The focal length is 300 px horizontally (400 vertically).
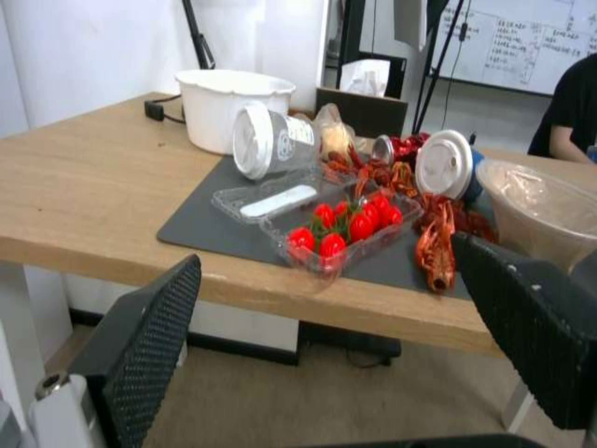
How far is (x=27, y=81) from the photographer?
2.877ft

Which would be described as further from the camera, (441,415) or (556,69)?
(556,69)

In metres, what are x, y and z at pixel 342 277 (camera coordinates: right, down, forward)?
(0.041, 0.035, 0.298)

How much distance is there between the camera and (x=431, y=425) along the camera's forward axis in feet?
3.465

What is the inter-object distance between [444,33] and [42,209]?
2676 millimetres

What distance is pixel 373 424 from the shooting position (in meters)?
1.031

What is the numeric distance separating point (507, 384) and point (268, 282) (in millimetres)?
1370

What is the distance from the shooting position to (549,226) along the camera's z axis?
0.911ft

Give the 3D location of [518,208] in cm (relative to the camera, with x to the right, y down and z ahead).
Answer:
(21.5, -1.7, 29.8)

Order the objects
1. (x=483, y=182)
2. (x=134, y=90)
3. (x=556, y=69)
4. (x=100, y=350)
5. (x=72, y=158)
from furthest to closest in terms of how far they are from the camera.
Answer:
(x=556, y=69) → (x=134, y=90) → (x=72, y=158) → (x=483, y=182) → (x=100, y=350)

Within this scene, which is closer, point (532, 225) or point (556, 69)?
point (532, 225)

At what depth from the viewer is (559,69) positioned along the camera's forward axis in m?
2.345

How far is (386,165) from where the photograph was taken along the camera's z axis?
1.641 feet

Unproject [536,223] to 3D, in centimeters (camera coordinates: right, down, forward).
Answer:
(22.4, -0.6, 28.5)

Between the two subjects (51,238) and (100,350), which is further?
(51,238)

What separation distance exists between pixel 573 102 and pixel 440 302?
189.0 cm

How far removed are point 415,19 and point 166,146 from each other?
1081mm

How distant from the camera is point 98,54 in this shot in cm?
83.9

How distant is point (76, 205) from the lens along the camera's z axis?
13.43 inches

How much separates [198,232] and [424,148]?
0.343m

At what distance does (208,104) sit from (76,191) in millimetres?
209

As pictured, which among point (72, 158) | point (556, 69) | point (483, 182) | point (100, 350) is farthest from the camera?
point (556, 69)

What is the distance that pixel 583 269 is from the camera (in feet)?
1.165
